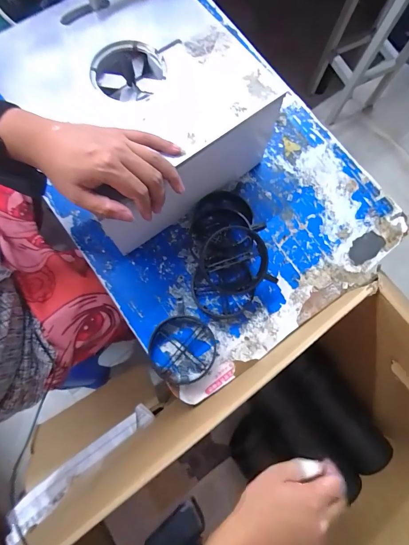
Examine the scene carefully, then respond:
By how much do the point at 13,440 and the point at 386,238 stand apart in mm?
1389

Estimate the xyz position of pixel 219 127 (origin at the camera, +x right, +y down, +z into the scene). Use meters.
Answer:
(0.019, -0.183, 0.383)

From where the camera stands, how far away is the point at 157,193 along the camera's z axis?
36.0 cm

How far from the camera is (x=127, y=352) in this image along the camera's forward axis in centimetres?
119.3

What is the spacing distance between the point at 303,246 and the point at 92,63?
0.41m

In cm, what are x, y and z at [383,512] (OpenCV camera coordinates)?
(34.1, 45.6, 57.6)

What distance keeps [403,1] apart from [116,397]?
1.55m

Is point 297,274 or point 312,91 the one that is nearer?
point 297,274

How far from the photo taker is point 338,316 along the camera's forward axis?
0.43m

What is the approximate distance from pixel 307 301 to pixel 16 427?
124.2 cm

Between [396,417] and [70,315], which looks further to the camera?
[396,417]

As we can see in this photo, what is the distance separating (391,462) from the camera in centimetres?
65.6

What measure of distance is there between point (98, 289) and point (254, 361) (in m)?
0.29

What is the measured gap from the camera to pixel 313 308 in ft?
1.63

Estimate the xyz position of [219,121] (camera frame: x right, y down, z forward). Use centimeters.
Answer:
(1.9, -19.3, 38.7)

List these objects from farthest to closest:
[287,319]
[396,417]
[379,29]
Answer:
1. [379,29]
2. [396,417]
3. [287,319]

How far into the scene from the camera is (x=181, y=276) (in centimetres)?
50.1

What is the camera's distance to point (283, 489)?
0.35 m

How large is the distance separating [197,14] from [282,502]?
0.61 m

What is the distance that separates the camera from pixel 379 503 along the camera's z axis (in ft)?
1.95

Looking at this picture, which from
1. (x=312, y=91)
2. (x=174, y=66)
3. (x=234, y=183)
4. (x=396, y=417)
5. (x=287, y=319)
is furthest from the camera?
(x=312, y=91)

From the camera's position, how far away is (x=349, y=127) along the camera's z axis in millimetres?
1410
